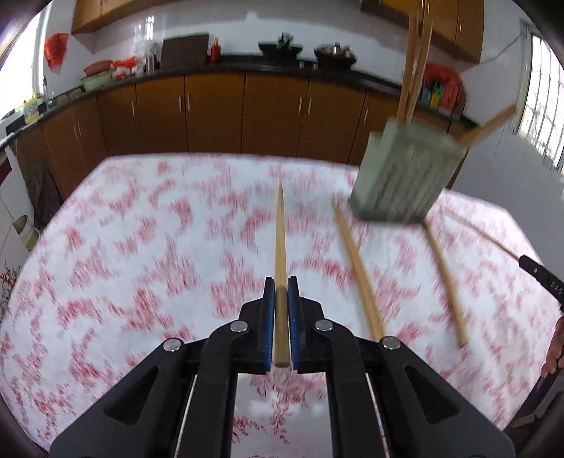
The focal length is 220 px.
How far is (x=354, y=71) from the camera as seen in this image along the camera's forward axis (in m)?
1.431

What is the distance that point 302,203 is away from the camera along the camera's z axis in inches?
11.81

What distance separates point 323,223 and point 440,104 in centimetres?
203.7

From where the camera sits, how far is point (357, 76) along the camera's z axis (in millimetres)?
1457

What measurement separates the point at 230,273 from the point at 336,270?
109 mm

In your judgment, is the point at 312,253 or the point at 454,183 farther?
the point at 454,183

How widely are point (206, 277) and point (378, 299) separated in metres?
0.174

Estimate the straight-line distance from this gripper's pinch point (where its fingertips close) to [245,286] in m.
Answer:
0.076

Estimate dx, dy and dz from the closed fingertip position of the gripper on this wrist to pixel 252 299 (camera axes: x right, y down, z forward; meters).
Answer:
(-0.026, 0.029, 0.057)

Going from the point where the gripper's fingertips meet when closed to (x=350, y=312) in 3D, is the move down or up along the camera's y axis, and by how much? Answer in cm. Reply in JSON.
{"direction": "down", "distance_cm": 4.4}

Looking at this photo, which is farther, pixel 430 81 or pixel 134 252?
pixel 430 81

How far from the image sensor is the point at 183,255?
210mm

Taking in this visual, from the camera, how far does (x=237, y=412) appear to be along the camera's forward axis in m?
0.114

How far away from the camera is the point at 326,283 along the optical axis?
0.690 ft

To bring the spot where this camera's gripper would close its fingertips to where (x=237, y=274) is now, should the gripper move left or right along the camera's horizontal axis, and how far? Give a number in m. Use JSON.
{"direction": "left", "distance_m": 0.042}

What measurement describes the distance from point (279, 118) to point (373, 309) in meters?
1.323

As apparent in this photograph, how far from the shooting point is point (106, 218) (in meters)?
0.227

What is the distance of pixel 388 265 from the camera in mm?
236

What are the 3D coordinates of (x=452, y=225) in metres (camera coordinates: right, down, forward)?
(0.329, -0.007, 0.324)

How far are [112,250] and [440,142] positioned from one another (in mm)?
405

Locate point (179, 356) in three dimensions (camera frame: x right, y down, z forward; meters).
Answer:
(-0.033, 0.041, 0.056)

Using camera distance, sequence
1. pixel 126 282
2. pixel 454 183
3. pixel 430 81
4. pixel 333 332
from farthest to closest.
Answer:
1. pixel 454 183
2. pixel 430 81
3. pixel 126 282
4. pixel 333 332

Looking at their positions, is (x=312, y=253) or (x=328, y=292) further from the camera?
(x=312, y=253)

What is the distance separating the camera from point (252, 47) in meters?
1.281

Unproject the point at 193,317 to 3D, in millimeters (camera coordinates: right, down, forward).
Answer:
(-76, 76, 165)

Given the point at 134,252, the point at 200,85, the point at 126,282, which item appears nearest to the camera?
the point at 126,282

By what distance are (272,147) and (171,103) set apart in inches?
29.77
